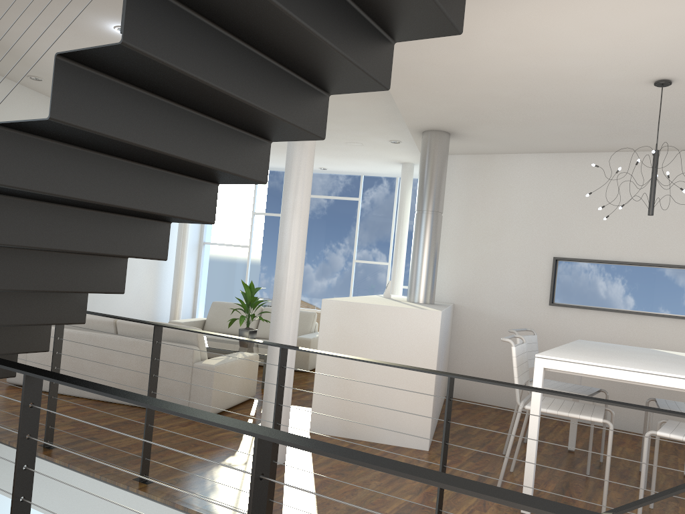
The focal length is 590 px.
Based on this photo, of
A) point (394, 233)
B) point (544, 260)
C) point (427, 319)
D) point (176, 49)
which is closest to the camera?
point (176, 49)

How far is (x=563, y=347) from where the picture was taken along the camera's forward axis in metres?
3.18

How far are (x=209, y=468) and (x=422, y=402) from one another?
133 cm

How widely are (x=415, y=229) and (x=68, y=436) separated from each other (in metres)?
2.81

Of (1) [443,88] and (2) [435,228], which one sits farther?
(2) [435,228]

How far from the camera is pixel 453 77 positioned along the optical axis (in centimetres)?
343

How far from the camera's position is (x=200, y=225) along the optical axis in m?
8.70

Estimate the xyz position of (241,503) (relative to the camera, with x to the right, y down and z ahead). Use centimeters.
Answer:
(-43, 98, 251)

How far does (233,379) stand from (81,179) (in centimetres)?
247

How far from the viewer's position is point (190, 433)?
11.4 feet

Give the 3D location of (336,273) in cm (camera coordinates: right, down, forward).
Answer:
(-8, 1, 830)

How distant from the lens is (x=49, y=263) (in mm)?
2333

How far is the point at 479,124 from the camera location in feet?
14.2

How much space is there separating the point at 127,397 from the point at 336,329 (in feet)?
8.24

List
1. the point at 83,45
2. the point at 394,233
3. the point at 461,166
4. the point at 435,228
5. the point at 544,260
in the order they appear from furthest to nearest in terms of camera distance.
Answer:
the point at 394,233 > the point at 461,166 > the point at 544,260 > the point at 435,228 > the point at 83,45

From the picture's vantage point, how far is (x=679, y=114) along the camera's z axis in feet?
12.1

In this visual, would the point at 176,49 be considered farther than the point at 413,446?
No

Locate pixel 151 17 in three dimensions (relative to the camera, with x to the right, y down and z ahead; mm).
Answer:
(-466, -622, 1448)

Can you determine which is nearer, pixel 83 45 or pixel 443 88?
pixel 443 88

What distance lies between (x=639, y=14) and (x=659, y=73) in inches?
29.2

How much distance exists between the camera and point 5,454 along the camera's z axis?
9.93 ft

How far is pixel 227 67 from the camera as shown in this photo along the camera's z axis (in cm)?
170

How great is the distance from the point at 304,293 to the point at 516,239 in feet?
12.8
